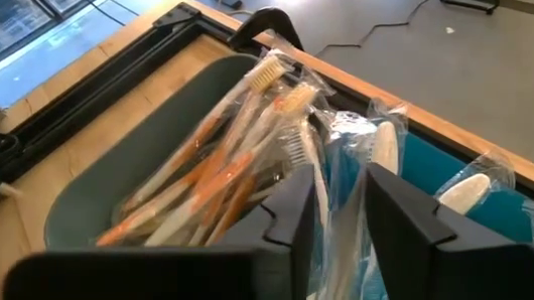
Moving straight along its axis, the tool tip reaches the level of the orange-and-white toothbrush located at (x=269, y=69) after 5.8 inches.
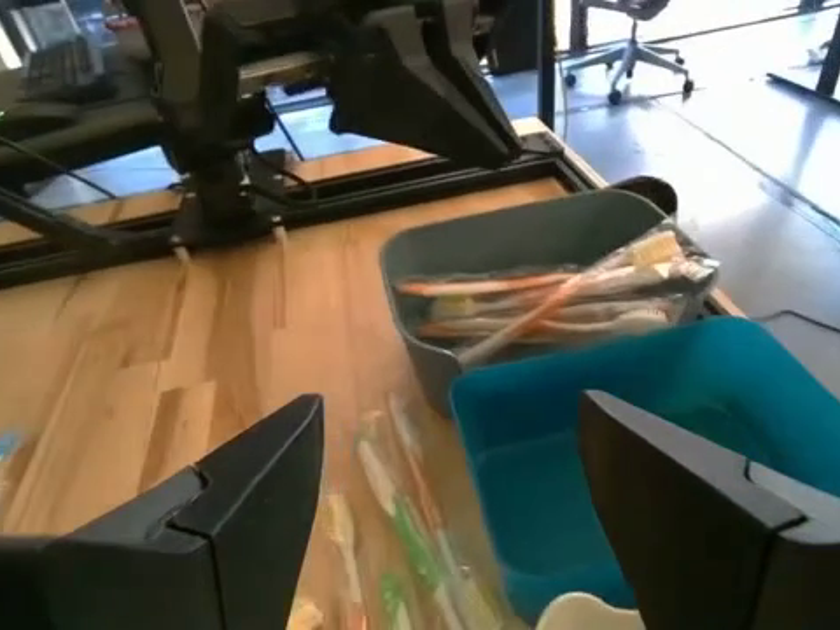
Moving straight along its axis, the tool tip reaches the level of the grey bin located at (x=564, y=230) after 13.5 inches.
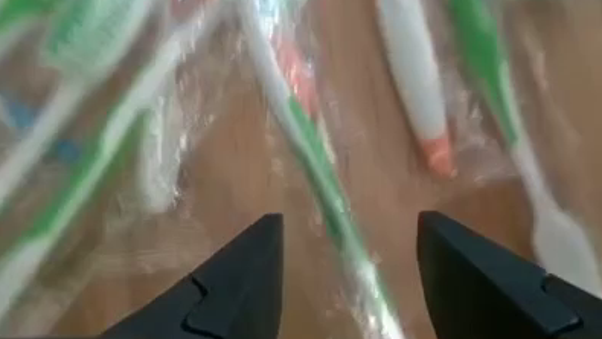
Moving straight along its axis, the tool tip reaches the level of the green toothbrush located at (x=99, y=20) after 0.9 inches.
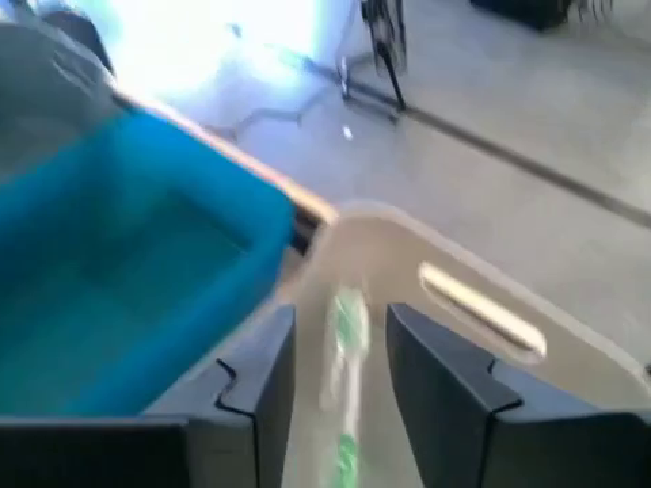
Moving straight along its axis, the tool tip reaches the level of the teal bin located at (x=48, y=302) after 4.9 inches.
